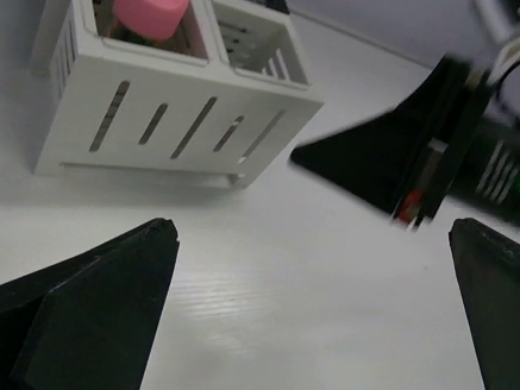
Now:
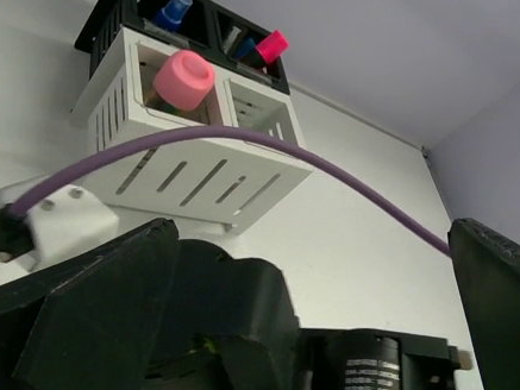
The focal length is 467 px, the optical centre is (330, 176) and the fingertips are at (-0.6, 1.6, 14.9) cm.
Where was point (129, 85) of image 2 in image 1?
[76, 10]
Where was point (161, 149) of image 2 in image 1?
[131, 90]
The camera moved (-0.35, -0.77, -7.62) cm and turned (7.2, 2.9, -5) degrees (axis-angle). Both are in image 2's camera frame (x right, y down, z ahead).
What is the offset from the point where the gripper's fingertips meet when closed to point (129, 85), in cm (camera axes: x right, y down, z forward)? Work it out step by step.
In image 1: (76, 10)
Lens distortion: small
With the camera's turn undone = (76, 10) rotated by (-7.2, -2.9, 5) degrees = (68, 48)
Disparity in x = 68 - 129 = -61 px
Pixels from centre = 68 - 330 = -262 px
Depth = (focal length · move right - pixels from centre · move ahead) / disparity = (467 · (-0.35) - (-262) · (-7.62)) / (-61) = (-163.45 - 1996.44) / (-61) = -2159.89 / (-61) = 35.4 cm
Right of the camera ≈ -15.4 cm
Down from the camera ≈ -7.0 cm
From the fingertips = (right, down, depth) - fingertips = (-15.4, -7.0, 35.4) - (-0.6, 1.6, 14.9) = (-14.8, -8.6, 20.5) cm
Is that point where the fingertips would close? no
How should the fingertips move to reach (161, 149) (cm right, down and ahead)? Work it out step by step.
In image 1: (131, 90)
Lens distortion: small
With the camera's turn undone = (131, 90) rotated by (-7.2, -2.9, 5) degrees = (112, 130)
Disparity in x = 112 - 161 = -49 px
Pixels from centre = 112 - 330 = -218 px
Depth = (focal length · move right - pixels from centre · move ahead) / disparity = (467 · (-0.35) - (-218) · (-7.62)) / (-49) = (-163.45 - 1661.16) / (-49) = -1824.61 / (-49) = 37.2 cm
Right of the camera = (x - centre x) · depth / focal length = (161 - 330) · 37.2 / 467 = -13.5 cm
Down from the camera = (y - centre y) · depth / focal length = (149 - 176) · 37.2 / 467 = -2.2 cm
From the fingertips = (right, down, depth) - fingertips = (-13.5, -2.2, 37.2) - (-0.6, 1.6, 14.9) = (-12.9, -3.8, 22.3) cm
Is that point where the fingertips would close? no
